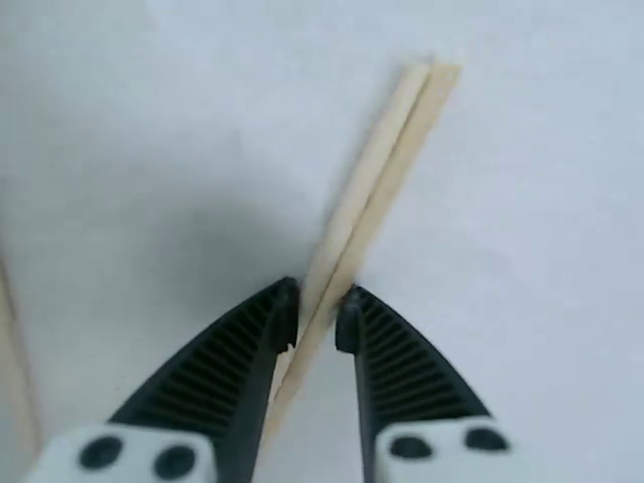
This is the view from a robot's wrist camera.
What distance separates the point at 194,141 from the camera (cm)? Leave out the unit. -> 10.7
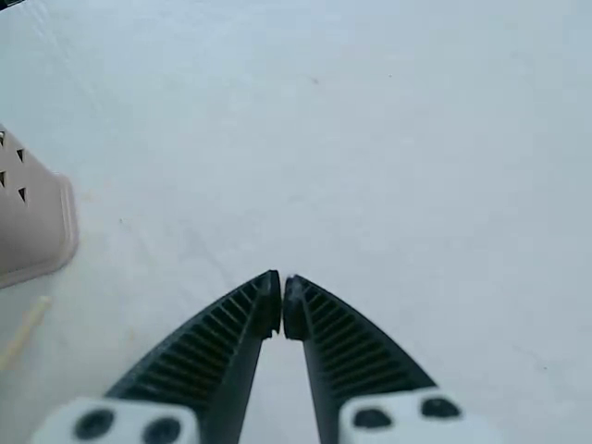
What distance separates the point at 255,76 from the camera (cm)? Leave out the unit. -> 30.8
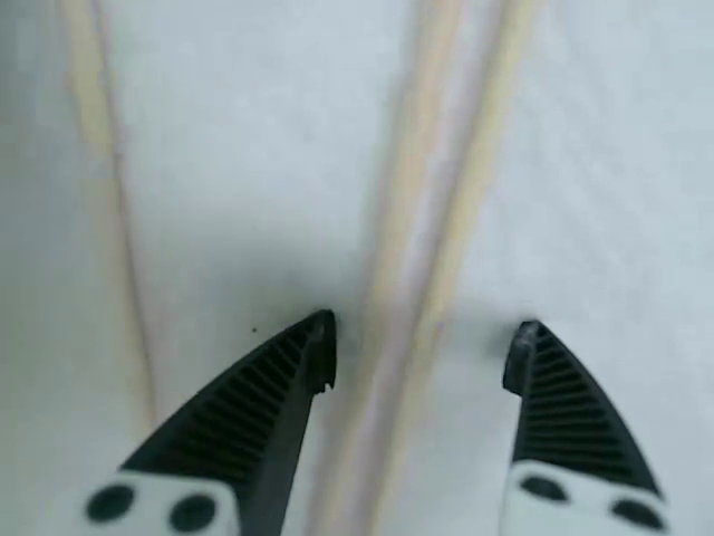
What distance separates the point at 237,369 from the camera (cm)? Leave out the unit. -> 10.1
